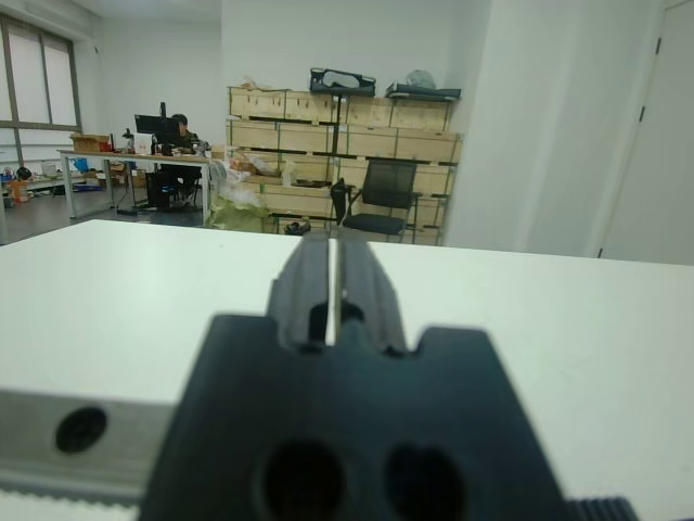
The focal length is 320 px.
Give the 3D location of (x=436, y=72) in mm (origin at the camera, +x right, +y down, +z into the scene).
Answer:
(869, -1567, 2625)

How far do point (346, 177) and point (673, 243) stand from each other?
1828 mm

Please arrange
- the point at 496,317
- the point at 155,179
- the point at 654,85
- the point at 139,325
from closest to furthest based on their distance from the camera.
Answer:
the point at 139,325
the point at 496,317
the point at 654,85
the point at 155,179

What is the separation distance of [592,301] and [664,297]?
12.3cm

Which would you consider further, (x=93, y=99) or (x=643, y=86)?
(x=93, y=99)

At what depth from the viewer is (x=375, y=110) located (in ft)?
7.661

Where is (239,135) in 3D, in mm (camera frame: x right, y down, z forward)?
(-699, -971, 2435)

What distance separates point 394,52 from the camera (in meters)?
2.618

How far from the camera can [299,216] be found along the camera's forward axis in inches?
91.09

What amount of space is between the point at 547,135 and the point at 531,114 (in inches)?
6.01

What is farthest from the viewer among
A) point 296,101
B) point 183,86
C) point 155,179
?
point 183,86

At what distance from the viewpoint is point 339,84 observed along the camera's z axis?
7.564 ft

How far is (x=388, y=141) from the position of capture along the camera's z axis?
7.484ft

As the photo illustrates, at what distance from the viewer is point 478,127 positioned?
6.534ft

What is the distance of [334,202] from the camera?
218.6 centimetres

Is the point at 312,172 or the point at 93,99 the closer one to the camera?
the point at 312,172

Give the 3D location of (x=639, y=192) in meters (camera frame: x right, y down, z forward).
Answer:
(1.589, -0.360, 1.610)

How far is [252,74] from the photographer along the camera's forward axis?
275.6 centimetres

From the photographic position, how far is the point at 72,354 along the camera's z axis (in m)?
0.262

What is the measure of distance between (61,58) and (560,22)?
524.3 centimetres

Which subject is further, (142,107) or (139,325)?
(142,107)

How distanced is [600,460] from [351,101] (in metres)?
2.507

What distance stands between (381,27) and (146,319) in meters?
3.042
